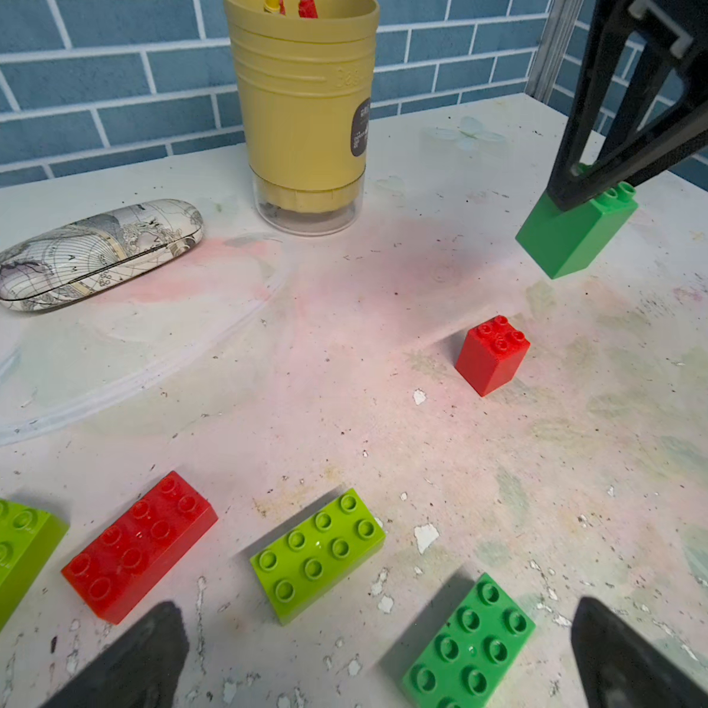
Query: If this photo were mirrored by mistake, on which side of the lime oblong brick at (x=303, y=564) would the green square brick at (x=563, y=239) appear, right or left?
[A] right
[B] left
Result: B
Query: From the camera's view, to catch the lime oblong brick at (x=303, y=564) before it topples sideways into the green square brick at (x=563, y=239), put the support on its right or left side?
[A] left
[B] right
Result: B
